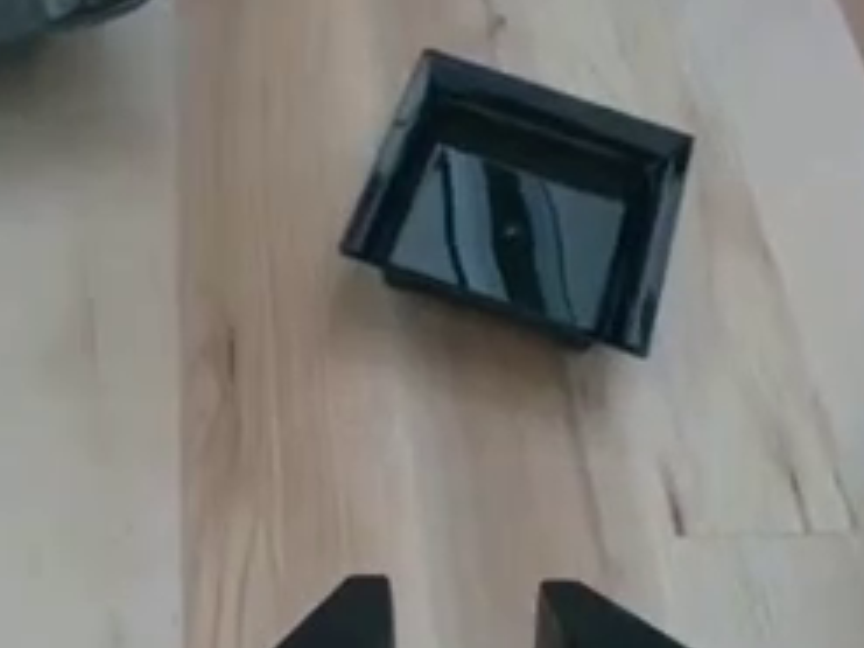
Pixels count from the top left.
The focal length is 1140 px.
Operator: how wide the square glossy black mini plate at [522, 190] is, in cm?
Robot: 6.3 cm
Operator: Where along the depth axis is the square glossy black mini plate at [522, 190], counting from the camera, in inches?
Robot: 9.7 in
